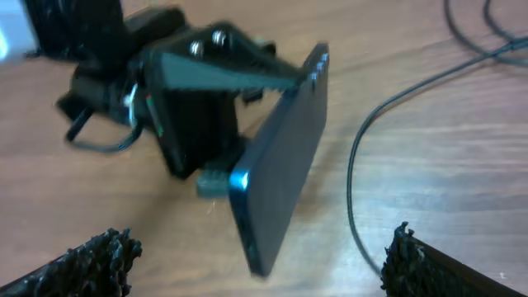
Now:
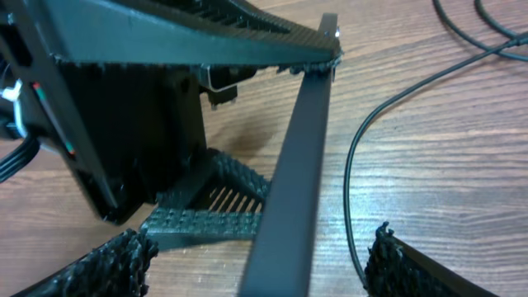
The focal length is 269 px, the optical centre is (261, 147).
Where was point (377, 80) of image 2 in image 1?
[385, 81]
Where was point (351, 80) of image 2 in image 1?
[362, 81]
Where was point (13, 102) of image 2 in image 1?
[129, 105]
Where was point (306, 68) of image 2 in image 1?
[284, 89]
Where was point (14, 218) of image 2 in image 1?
[103, 185]
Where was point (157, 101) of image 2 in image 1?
[208, 104]
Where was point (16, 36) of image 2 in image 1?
[141, 74]
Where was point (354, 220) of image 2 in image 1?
[354, 195]
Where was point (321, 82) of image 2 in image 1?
[290, 97]
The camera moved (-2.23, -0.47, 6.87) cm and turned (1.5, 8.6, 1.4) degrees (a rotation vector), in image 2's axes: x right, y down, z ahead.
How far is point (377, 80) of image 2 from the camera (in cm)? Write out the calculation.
Match in image 1: (385, 81)
Lens distortion: small
With the camera's turn undone = (385, 81) rotated by (-1.5, -8.6, -1.4) degrees = (337, 89)
Disparity in x = 337 - 377 = -40 px
Pixels from centre = 337 - 261 = 76 px
Depth = (focal length × move right - pixels from centre × move ahead) / disparity = (269 × (-2.23) - 76 × 6.87) / (-40) = (-599.87 - 522.12) / (-40) = -1121.99 / (-40) = 28.0 cm
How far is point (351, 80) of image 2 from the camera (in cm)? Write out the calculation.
Match in image 1: (362, 81)
Lens distortion: small
With the camera's turn undone = (362, 81) rotated by (-1.5, -8.6, -1.4) degrees = (316, 89)
Disparity in x = 316 - 351 = -35 px
Pixels from centre = 316 - 261 = 55 px
Depth = (focal length × move right - pixels from centre × move ahead) / disparity = (269 × (-2.23) - 55 × 6.87) / (-35) = (-599.87 - 377.85) / (-35) = -977.72 / (-35) = 27.9 cm
